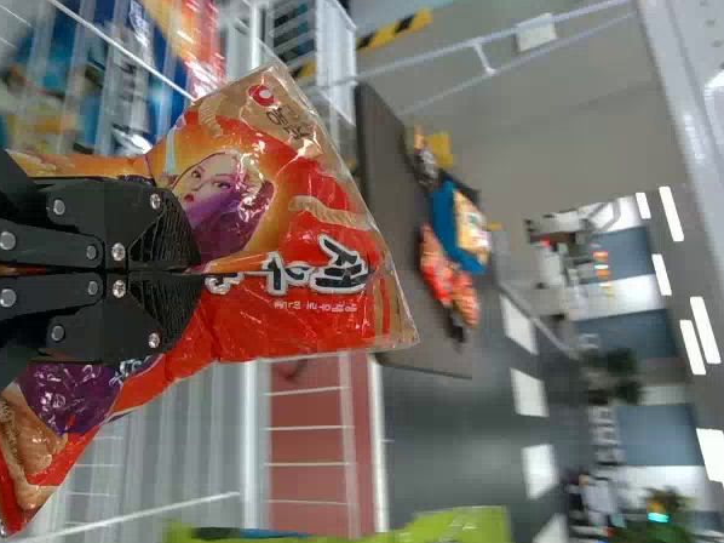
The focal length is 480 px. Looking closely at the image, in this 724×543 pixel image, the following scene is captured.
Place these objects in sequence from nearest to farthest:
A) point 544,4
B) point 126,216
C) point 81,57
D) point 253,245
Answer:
point 126,216 → point 253,245 → point 81,57 → point 544,4

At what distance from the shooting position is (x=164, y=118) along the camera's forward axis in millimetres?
422

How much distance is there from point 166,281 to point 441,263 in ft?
4.285

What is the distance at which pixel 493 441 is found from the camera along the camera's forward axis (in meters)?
4.655

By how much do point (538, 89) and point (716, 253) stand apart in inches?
58.48

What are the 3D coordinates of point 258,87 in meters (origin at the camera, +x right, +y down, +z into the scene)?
(-0.052, -0.093, 0.239)

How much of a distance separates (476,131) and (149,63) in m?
1.420

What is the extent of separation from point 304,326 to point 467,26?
76.61 inches

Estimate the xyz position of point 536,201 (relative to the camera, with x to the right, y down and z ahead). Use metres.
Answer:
(0.781, -0.312, 2.125)

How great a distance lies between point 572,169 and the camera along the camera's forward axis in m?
1.867

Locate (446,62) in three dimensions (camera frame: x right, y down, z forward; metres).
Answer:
(0.310, -0.771, 1.743)

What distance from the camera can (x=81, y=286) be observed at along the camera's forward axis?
4.68 inches

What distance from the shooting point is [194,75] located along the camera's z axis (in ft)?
1.460

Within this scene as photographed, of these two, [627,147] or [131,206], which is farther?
[627,147]

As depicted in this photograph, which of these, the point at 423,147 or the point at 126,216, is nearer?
the point at 126,216

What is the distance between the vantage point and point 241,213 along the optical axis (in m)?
0.202

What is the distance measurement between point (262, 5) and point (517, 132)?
1304 mm

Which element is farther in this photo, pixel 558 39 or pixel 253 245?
pixel 558 39

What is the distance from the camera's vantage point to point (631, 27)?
144.2cm

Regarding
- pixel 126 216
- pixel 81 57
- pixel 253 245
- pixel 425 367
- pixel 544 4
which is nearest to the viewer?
pixel 126 216

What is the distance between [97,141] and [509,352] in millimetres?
5952

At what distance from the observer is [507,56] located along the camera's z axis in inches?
64.59

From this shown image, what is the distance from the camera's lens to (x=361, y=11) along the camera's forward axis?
7.099ft
